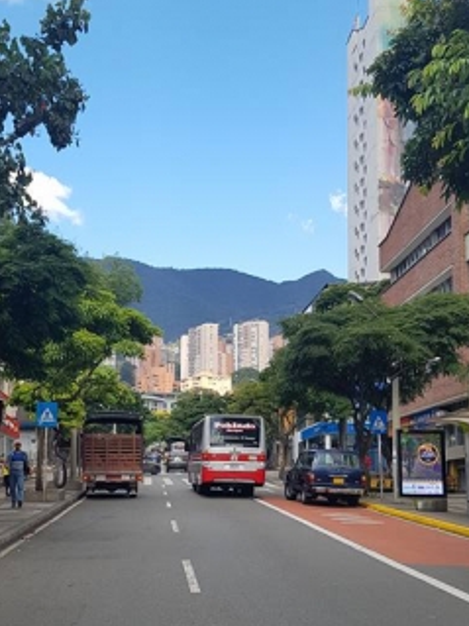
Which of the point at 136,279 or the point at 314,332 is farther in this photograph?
the point at 136,279

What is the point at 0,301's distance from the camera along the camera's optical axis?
19.3 m

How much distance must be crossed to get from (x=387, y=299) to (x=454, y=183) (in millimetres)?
48464

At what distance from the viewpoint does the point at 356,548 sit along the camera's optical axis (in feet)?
52.9

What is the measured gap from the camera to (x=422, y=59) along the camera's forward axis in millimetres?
12127

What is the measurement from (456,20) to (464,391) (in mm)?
34492

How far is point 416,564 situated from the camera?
13846 mm

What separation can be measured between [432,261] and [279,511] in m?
25.9

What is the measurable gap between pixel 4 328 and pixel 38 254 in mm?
2037

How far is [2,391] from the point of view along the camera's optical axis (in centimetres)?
4541

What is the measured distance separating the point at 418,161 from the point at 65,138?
184 inches

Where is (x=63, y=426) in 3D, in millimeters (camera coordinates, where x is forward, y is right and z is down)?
(38486, -7132, 4762)

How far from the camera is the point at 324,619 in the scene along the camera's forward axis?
9.09 m

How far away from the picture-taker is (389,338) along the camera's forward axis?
3261 cm

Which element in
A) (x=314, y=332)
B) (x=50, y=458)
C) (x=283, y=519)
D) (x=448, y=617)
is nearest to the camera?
(x=448, y=617)

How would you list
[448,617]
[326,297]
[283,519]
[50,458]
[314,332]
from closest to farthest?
1. [448,617]
2. [283,519]
3. [314,332]
4. [326,297]
5. [50,458]

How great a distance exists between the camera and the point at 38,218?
12566mm

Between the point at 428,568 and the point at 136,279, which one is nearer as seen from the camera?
the point at 428,568

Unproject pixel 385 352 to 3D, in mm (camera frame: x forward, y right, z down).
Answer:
(33359, 5402, 1426)

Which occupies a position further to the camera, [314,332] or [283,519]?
[314,332]

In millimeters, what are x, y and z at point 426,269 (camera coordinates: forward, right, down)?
(50643, 10361, -2281)

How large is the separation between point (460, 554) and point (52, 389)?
2215cm

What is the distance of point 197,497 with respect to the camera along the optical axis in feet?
117
